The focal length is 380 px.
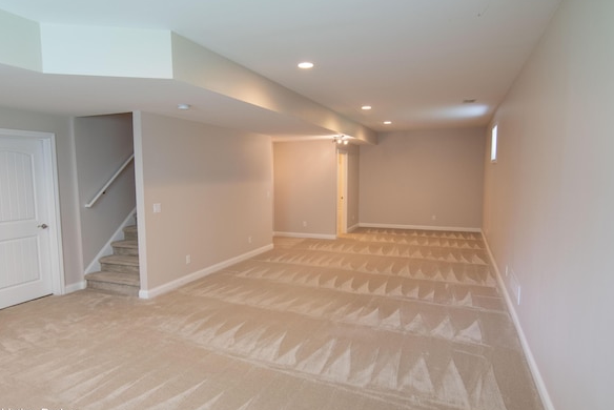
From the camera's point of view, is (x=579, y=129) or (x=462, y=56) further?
(x=462, y=56)

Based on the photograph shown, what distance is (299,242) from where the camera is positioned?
27.4 feet

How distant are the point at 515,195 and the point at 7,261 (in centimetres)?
572

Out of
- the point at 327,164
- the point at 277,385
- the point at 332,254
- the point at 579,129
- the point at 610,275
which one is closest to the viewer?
the point at 610,275

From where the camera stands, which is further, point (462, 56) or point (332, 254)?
point (332, 254)

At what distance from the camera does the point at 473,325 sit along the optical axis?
3794mm

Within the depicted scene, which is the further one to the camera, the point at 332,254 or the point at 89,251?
the point at 332,254

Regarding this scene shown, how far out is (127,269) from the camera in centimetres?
509

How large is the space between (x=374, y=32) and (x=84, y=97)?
2752mm

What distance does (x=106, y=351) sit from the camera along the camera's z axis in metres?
3.21

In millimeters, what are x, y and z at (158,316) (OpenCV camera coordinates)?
(-1604, 1207, 4003)

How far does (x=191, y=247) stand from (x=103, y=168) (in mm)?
1684

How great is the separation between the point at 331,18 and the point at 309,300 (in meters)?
3.08

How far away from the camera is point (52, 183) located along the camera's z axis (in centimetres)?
466

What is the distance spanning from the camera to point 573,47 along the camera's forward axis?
2.24m

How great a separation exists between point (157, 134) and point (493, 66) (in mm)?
3922

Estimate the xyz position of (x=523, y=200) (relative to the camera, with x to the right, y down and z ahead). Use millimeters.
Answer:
(2004, -42, 3573)

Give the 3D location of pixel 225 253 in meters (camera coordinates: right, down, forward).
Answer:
(-1.34, 0.80, 6.15)

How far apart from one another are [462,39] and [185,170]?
147 inches

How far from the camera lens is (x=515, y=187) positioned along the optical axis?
403cm

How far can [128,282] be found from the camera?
475 cm

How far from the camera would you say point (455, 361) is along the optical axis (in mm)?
3076

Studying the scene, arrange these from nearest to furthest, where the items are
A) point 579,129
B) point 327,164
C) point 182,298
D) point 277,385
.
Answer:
point 579,129, point 277,385, point 182,298, point 327,164
